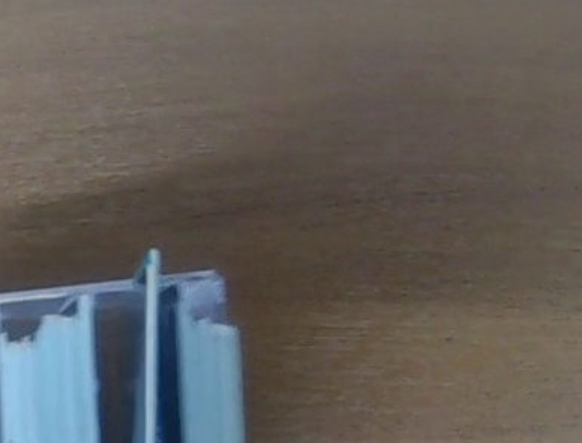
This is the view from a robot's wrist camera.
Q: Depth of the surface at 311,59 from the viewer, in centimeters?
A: ~22.9 centimeters
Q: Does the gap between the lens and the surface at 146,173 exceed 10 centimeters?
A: yep
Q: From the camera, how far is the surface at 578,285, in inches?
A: ~8.5 inches
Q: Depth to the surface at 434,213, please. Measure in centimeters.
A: ~21.9 centimeters
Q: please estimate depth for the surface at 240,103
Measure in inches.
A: ~8.9 inches
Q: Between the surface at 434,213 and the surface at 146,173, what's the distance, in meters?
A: ~0.101 meters
